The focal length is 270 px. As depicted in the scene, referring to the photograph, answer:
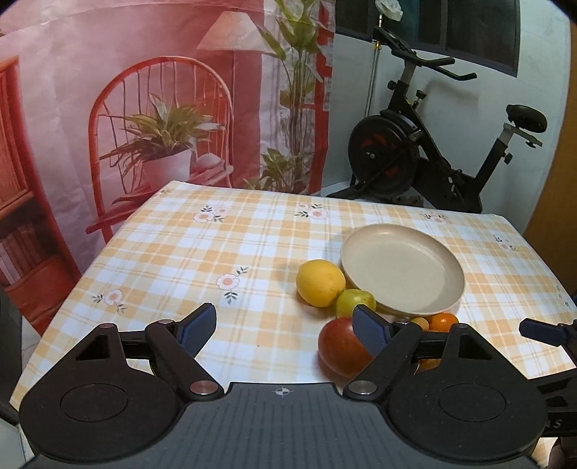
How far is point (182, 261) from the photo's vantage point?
0.39 metres

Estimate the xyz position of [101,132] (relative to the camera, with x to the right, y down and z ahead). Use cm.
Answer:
(-39.0, -24.1, 44.9)

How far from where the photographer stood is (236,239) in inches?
17.30

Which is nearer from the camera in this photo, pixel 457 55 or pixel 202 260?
pixel 202 260

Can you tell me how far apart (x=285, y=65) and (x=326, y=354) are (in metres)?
0.85

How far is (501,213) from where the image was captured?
112.8 cm

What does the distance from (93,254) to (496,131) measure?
1.76 metres

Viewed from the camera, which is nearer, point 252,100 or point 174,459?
point 174,459

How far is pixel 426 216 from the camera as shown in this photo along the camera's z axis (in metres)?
0.52

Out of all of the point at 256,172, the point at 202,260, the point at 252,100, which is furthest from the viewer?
the point at 256,172

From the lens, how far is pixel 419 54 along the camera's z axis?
1.13 m

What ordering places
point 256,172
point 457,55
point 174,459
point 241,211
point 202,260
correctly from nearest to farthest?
point 174,459 → point 202,260 → point 241,211 → point 256,172 → point 457,55

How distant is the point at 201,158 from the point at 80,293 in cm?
49.2

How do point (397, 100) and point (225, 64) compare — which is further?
point (397, 100)

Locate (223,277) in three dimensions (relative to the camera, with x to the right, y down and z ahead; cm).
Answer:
(-8.2, 4.6, 36.8)

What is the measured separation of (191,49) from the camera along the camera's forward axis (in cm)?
50.0

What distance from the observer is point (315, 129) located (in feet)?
3.29

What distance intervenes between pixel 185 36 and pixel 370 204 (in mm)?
591

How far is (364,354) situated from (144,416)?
0.715ft

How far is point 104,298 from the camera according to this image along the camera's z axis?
0.32 metres

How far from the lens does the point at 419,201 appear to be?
1442 millimetres

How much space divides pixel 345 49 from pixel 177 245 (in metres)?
1.49

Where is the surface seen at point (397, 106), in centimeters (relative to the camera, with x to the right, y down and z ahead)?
(59.7, -71.8, 118.5)
